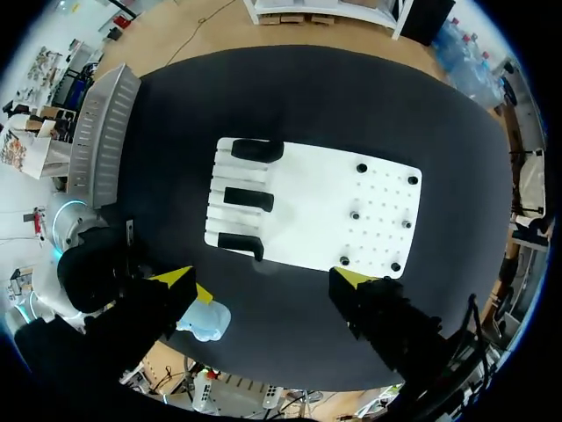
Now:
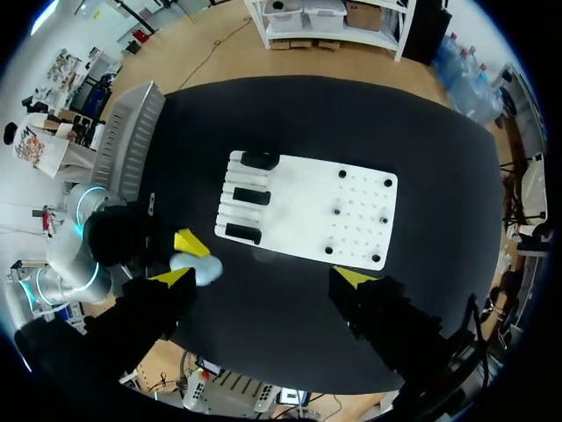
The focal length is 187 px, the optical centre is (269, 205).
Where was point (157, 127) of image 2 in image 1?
[132, 116]
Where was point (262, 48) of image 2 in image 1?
[250, 24]
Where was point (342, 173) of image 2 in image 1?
[362, 167]
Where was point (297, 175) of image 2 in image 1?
[306, 169]
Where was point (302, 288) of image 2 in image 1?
[312, 301]
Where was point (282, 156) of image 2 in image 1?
[286, 144]
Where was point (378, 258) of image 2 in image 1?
[397, 267]
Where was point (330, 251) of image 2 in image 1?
[346, 261]
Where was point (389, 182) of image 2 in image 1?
[414, 179]
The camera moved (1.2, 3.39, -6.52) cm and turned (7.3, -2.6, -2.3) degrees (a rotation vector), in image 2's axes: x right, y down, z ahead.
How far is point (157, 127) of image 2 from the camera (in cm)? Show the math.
Same point in image 1: (132, 116)
Lens distortion: too large to triangulate
Depth ~ 40.4 cm
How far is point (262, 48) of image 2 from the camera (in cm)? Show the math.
Same point in image 1: (250, 24)
Lens distortion: too large to triangulate
Depth ~ 123.4 cm
